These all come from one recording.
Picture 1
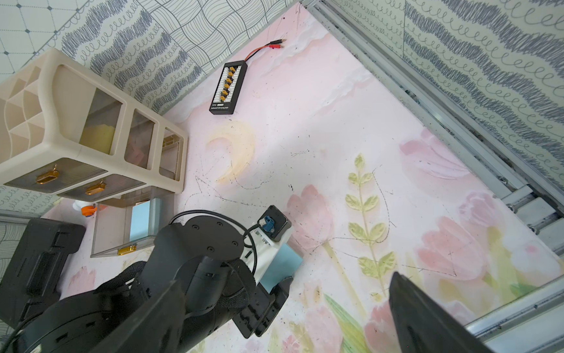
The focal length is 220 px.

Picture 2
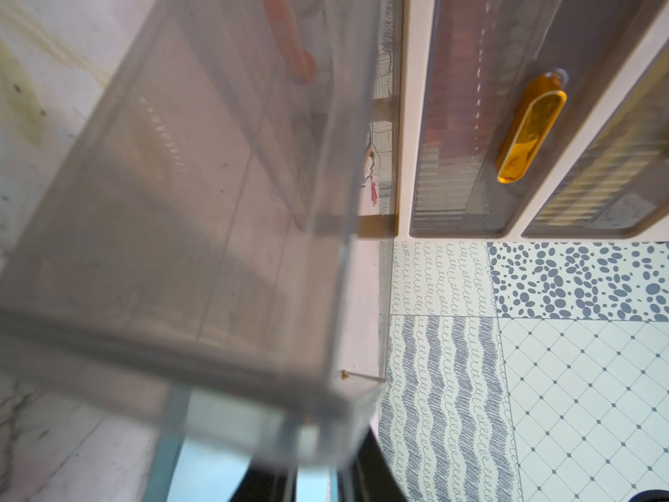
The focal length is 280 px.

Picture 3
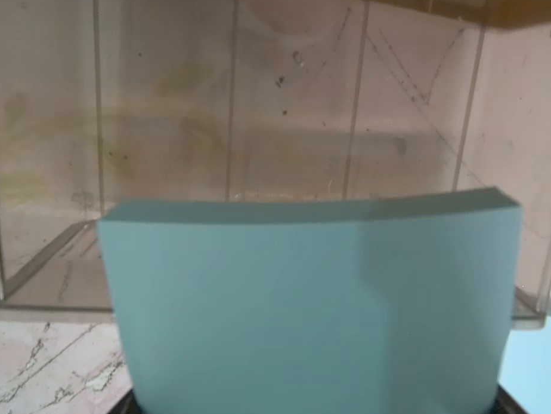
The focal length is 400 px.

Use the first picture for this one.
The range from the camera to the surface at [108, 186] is 44.1 cm.
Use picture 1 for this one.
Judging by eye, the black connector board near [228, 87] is 55.7 cm from the camera.
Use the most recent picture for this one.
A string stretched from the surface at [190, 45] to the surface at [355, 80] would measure 7.6 cm.
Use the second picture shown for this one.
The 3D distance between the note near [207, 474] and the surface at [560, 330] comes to 74.0 cm.
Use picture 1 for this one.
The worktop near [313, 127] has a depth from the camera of 44.0 cm.
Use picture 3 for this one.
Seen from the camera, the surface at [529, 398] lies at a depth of 22.5 cm.
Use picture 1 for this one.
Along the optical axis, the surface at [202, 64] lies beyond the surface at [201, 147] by 8.6 cm.
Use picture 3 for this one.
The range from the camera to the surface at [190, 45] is 17.8 cm.
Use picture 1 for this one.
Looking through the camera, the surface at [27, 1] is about 41.0 cm away.
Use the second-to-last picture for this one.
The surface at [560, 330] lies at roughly 62.9 cm from the camera.
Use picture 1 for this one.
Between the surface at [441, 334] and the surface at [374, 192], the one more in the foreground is the surface at [441, 334].
